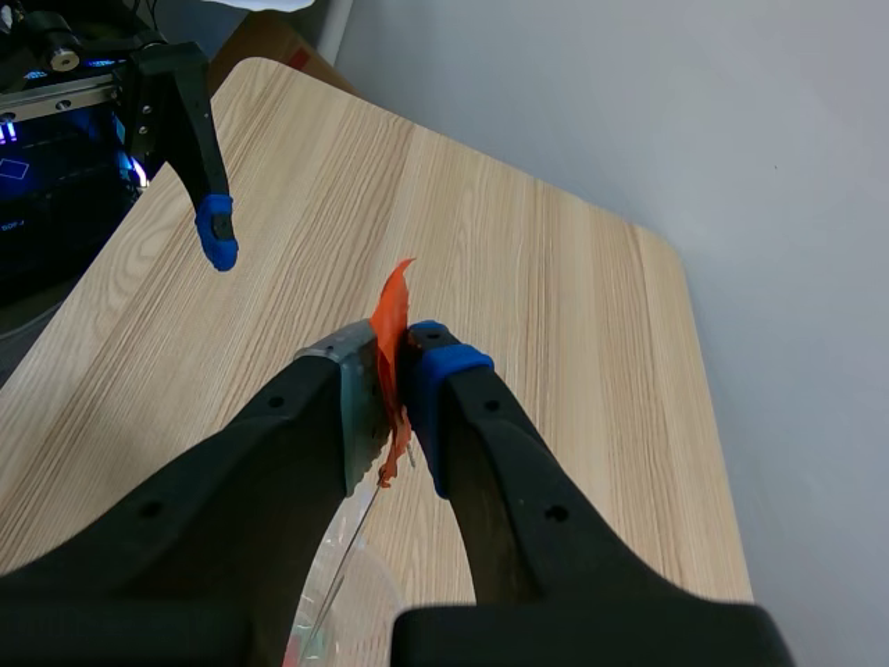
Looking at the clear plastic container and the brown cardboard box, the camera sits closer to the clear plastic container.
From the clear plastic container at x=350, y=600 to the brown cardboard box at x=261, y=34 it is 89.1 cm.
